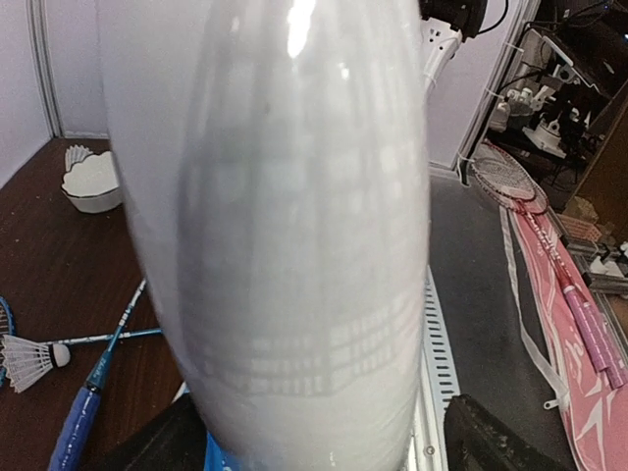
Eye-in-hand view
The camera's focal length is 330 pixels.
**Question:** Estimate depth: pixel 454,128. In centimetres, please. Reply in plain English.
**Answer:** Pixel 454,128 sits 67.0 centimetres from the camera.

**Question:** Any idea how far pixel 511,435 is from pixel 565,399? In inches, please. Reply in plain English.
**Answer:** Pixel 511,435 and pixel 565,399 are 17.0 inches apart.

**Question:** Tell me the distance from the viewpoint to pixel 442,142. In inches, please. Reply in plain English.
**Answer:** The distance between the lens and pixel 442,142 is 27.5 inches.

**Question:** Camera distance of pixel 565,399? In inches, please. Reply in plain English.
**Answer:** Pixel 565,399 has a depth from the camera of 13.3 inches.

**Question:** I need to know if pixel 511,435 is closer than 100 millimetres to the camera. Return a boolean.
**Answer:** true

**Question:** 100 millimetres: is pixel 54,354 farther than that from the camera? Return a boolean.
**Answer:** true

